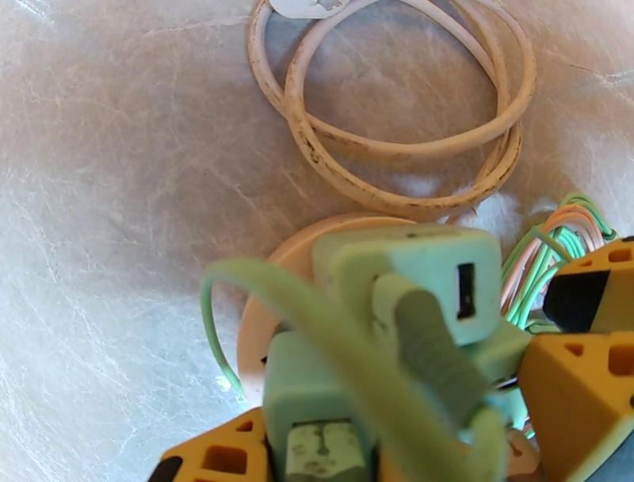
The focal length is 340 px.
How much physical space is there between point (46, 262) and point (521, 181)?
0.244m

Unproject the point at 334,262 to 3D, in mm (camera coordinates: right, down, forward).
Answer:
(3, 1, 64)

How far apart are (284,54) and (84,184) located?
10.7cm

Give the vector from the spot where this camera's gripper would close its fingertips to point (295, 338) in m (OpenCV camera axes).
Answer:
(-0.009, -0.026, 0.000)

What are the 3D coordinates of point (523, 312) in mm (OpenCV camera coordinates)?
(97, 27, 134)

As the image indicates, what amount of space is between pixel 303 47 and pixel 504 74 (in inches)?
3.90

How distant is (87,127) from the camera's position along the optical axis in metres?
0.117

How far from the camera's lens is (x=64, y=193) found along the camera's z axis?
0.120 metres

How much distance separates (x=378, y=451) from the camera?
0.068 meters

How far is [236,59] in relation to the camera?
0.120 meters

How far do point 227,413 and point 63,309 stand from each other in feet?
0.329

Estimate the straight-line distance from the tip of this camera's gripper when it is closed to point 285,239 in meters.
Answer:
0.072

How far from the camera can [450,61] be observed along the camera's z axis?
0.127 m

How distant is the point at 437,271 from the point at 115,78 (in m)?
0.154

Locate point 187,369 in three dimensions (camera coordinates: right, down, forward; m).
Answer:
(-0.061, 0.052, 0.139)

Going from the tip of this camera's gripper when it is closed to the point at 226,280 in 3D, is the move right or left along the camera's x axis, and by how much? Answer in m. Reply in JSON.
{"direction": "left", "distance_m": 0.040}

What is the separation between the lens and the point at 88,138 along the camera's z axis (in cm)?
11.8

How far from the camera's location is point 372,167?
0.436ft

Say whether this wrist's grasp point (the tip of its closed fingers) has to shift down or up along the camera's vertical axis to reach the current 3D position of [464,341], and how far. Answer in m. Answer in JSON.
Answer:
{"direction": "up", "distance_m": 0.029}

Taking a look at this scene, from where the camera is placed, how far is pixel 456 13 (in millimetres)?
123

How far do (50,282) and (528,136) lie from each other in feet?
0.844

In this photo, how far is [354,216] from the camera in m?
0.124
